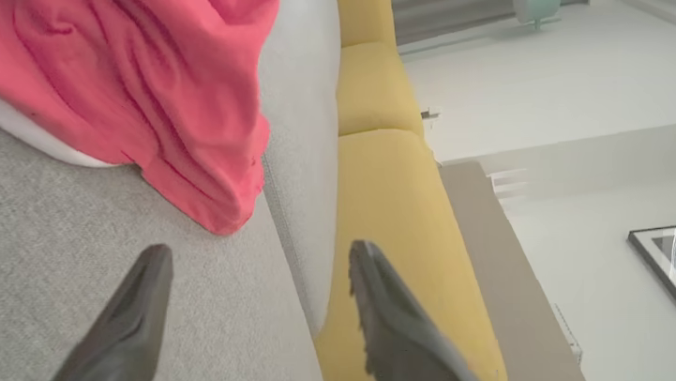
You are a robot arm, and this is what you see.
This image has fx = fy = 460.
Q: Work out how far the surface at <605, 72> is from the camera's viewpoint.
A: Roughly 105.0 inches.
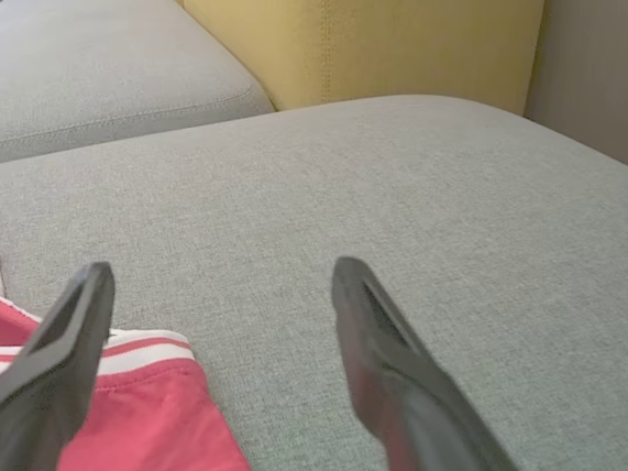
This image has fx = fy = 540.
Q: Work out how far the grey upholstered sofa seat at <500, 256> is from the camera's viewpoint.
A: Roughly 12.2 inches.
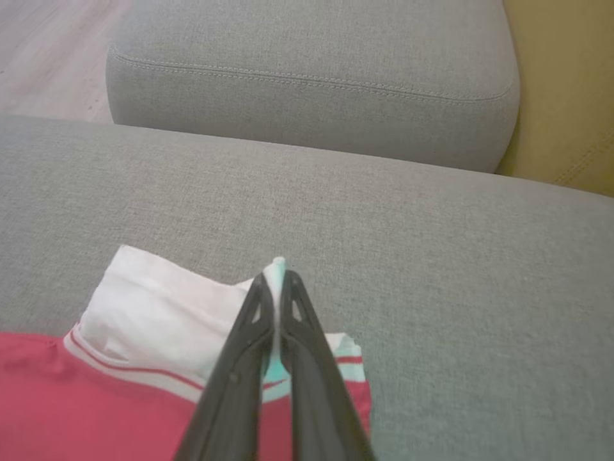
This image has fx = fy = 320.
Q: Work out how far the yellow cushion at <597, 96> is from the camera's viewpoint.
A: Roughly 13.7 inches.
